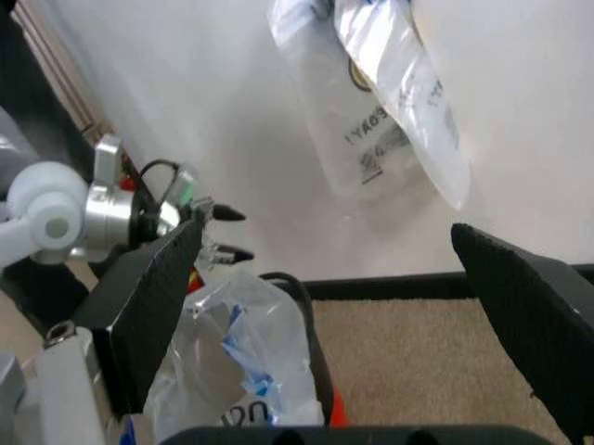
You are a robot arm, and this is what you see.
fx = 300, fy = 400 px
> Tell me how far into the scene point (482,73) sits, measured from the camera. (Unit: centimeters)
Approximately 41.5 centimeters.
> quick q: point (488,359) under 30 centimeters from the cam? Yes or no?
no
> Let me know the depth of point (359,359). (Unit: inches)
Roughly 25.2 inches from the viewpoint.
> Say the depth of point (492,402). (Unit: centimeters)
The depth is 46.3 centimeters.
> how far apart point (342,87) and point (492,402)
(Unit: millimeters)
roughly 435 millimeters
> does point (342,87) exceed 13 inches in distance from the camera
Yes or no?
yes
